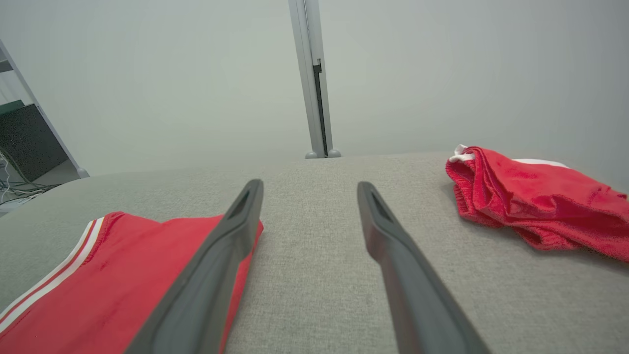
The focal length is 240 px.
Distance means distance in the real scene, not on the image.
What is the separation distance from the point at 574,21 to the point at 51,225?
106.7 cm

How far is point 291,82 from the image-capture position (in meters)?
0.644

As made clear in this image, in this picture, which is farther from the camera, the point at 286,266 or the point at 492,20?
the point at 492,20

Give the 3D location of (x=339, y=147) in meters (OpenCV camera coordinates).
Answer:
(0.079, -0.084, 0.733)

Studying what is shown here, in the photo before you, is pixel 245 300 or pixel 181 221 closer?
pixel 245 300

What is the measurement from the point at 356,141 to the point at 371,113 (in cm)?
9.2

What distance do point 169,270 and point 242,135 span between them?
59.2 centimetres

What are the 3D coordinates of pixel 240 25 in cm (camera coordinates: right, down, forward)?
(-18.3, -37.5, 59.3)

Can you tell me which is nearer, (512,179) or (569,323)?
(569,323)

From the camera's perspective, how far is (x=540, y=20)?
492 millimetres

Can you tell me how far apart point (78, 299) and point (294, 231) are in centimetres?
19.8

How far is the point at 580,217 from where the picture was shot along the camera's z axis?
189 mm

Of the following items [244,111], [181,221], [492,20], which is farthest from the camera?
[244,111]

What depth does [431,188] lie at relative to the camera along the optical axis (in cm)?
30.6

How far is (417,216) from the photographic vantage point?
26.4cm

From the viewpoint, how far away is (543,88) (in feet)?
1.819

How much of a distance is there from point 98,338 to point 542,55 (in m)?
0.867

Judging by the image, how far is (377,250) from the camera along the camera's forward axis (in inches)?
3.20

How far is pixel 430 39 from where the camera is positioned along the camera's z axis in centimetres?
54.8

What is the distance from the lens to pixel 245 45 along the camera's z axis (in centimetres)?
61.4

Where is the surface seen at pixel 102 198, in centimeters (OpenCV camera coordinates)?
(-37.5, 4.2, 41.6)

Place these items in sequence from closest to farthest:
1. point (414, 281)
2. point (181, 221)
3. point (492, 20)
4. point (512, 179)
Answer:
point (414, 281)
point (512, 179)
point (181, 221)
point (492, 20)

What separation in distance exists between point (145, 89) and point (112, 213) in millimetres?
590
